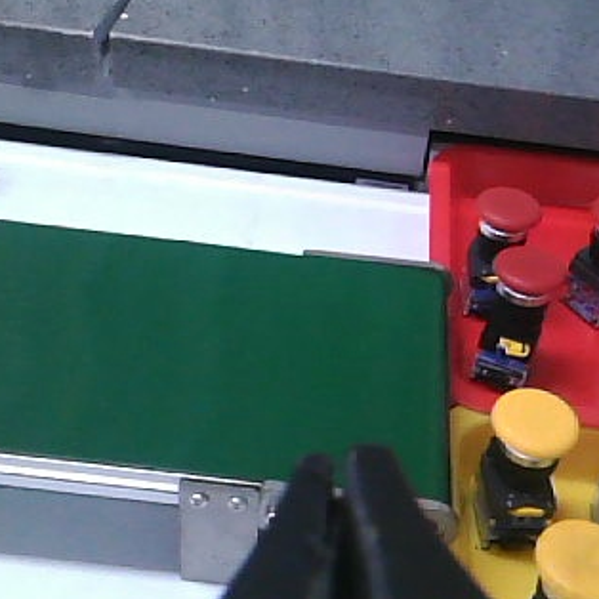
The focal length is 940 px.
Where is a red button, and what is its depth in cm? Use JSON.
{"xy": [508, 208], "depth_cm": 53.0}
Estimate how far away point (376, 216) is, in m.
0.647
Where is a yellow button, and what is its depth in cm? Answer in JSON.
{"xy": [535, 422], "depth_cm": 40.7}
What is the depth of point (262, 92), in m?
0.627
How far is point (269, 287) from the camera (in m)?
0.472
